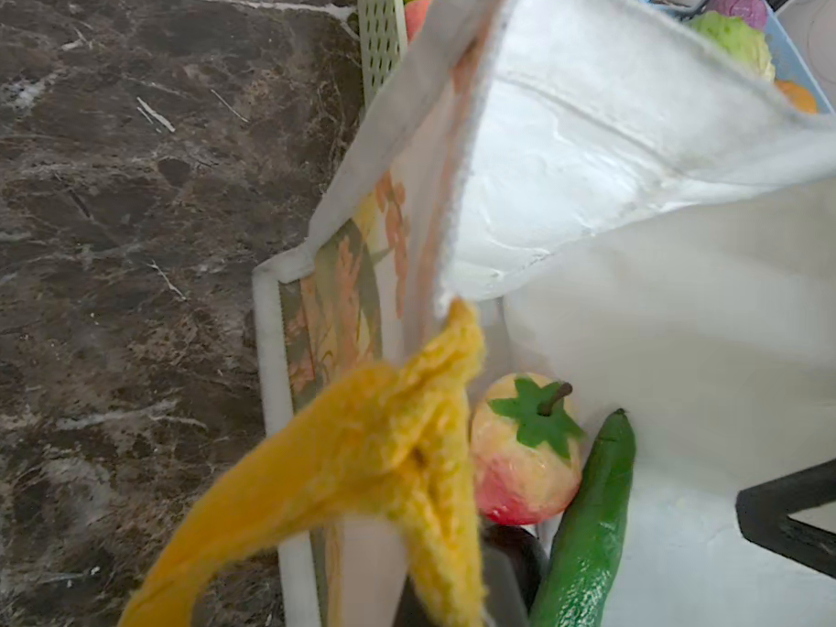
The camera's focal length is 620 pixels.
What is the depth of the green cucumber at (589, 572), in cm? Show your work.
Real span ≈ 2.7 cm
Edge pixels: (550, 561), (614, 579)
Apparent span = √((614 - 550)² + (579 - 561)²) = 66 px
Depth = focal length · real span / apparent span = 620 · 2.7 / 66 = 25.4 cm
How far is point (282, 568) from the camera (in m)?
0.278
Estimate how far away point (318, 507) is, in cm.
8.6
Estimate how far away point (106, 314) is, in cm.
29.3
